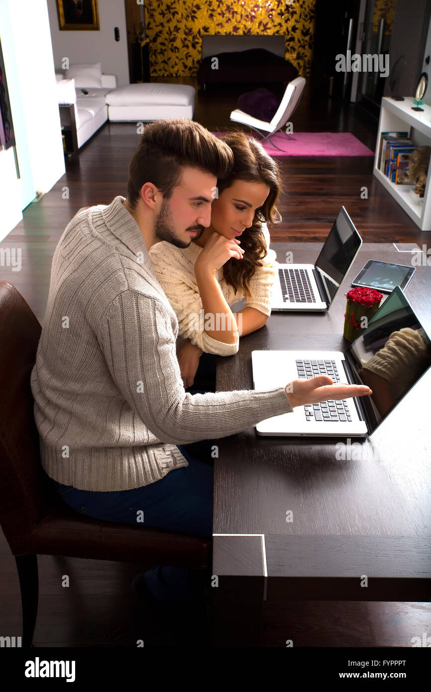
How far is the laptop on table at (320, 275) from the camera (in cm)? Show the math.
Opposite edges: (343, 206), (289, 311)
Actual size ≈ 38.0 cm
Apparent size = √((343 - 289)² + (311 - 206)²) = 118 px
Focal length ≈ 570 px
Depth = focal length × actual size / apparent size = 570 × 38.0 / 118 = 183.6 cm
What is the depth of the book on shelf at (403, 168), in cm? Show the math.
Opposite edges: (404, 153), (400, 184)
Actual size ≈ 27.8 cm
Apparent size = √((404 - 400)² + (184 - 153)²) = 31 px
Depth = focal length × actual size / apparent size = 570 × 27.8 / 31 = 511.2 cm
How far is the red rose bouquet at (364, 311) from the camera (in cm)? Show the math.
Opposite edges: (377, 290), (343, 337)
Actual size ≈ 15.7 cm
Apparent size = √((377 - 343)² + (337 - 290)²) = 58 px
Depth = focal length × actual size / apparent size = 570 × 15.7 / 58 = 154.3 cm
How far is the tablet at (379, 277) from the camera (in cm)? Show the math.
Opposite edges: (351, 286), (414, 268)
Actual size ≈ 21.9 cm
Apparent size = √((414 - 351)² + (286 - 268)²) = 66 px
Depth = focal length × actual size / apparent size = 570 × 21.9 / 66 = 189.1 cm
